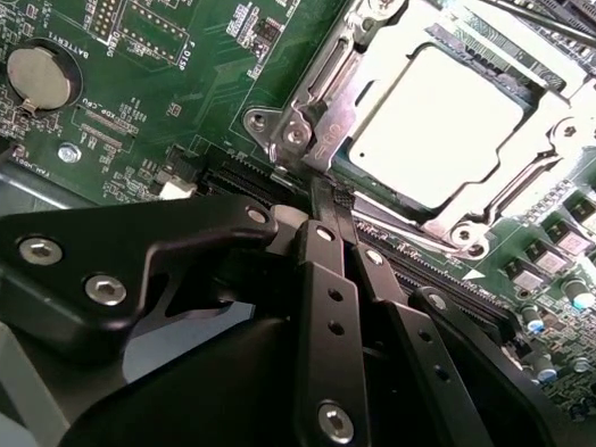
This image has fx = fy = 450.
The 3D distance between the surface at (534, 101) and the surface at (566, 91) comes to 0.01 m.
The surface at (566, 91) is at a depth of 0.14 m.
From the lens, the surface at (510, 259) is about 0.17 m away.
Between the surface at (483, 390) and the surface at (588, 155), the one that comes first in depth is the surface at (483, 390).
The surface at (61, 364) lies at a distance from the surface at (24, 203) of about 0.11 m.
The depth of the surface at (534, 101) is 0.14 m.
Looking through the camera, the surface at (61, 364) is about 0.07 m away.
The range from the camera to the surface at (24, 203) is 0.16 m.
